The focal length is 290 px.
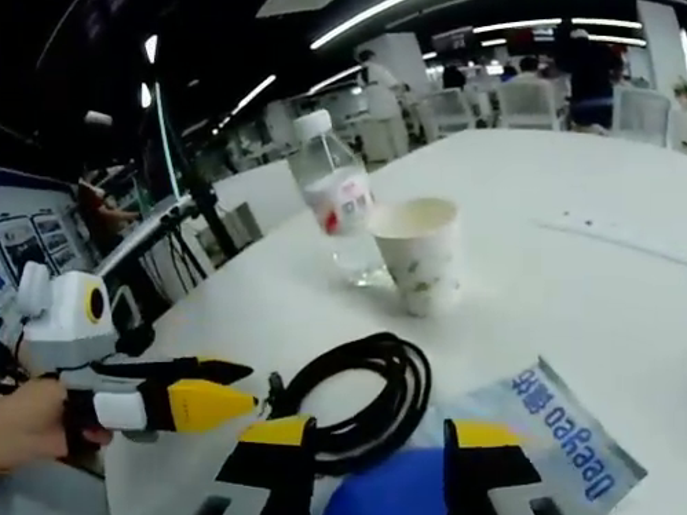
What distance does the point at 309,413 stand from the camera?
187 millimetres

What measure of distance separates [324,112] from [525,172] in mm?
373

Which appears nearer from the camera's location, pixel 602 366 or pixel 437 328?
pixel 602 366

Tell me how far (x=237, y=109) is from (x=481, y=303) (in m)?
5.434

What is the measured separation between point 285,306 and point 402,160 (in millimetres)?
541

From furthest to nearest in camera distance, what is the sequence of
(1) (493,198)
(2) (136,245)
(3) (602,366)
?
(2) (136,245) → (1) (493,198) → (3) (602,366)

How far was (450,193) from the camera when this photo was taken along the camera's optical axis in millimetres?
432

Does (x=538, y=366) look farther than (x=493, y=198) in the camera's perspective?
No

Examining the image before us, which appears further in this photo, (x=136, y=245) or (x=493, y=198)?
(x=136, y=245)

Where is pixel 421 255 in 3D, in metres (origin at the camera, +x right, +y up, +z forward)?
(0.053, 0.002, 0.191)

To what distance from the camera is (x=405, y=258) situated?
197 mm

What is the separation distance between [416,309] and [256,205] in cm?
182.5

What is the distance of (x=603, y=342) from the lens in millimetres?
134

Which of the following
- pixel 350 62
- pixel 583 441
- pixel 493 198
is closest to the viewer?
pixel 583 441

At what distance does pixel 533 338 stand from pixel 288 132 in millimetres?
5316

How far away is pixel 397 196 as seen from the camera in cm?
49.3

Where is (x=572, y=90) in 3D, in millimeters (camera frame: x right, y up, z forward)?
(1591, 1309, 1364)

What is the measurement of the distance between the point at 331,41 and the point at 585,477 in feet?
19.072

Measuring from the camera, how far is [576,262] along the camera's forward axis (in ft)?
0.681

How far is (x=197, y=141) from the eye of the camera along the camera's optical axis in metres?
4.413

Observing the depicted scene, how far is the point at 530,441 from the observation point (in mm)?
102

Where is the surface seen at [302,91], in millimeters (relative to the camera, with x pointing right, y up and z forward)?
(-800, 2996, 4602)

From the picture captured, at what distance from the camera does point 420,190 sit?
1.581 feet
